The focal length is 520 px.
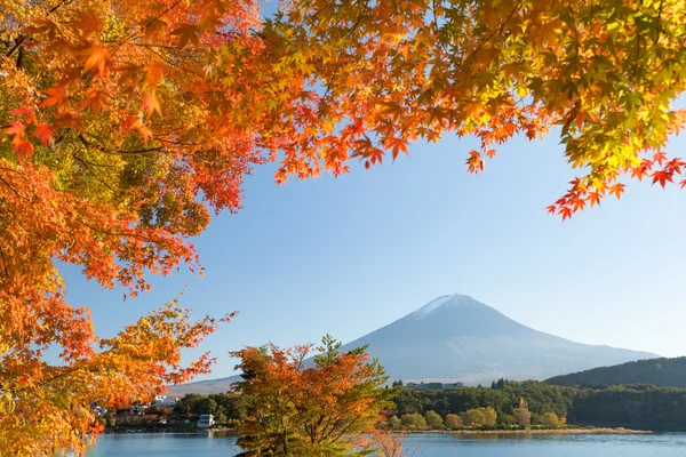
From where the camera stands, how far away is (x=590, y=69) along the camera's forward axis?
185 centimetres

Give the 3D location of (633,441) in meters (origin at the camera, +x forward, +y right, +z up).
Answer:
(46.28, 25.74, -18.86)

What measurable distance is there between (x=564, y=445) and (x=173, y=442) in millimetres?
33976

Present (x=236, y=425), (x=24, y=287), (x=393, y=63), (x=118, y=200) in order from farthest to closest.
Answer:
(x=236, y=425), (x=118, y=200), (x=24, y=287), (x=393, y=63)

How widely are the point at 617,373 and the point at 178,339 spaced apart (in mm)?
79790

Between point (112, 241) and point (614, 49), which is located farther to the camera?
point (112, 241)

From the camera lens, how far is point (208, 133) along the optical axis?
576 cm

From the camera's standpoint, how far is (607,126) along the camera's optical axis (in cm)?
217

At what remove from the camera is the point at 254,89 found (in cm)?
296

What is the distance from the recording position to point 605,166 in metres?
2.91

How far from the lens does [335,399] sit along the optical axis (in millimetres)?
11789

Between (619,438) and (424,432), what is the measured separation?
18250mm

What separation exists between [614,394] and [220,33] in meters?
63.1

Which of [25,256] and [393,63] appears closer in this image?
[393,63]

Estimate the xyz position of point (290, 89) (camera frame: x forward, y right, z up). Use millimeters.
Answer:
(3127, -311, 830)

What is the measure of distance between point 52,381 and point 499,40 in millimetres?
4409

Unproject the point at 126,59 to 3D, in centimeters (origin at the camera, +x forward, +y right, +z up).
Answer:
(445, -184, 143)

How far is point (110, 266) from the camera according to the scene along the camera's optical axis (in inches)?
178

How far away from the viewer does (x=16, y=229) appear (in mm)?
3875

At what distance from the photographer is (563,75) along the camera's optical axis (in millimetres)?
1895

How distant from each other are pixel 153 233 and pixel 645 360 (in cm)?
8734

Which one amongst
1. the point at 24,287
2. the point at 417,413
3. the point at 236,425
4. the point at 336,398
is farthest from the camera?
the point at 417,413

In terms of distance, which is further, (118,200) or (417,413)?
(417,413)
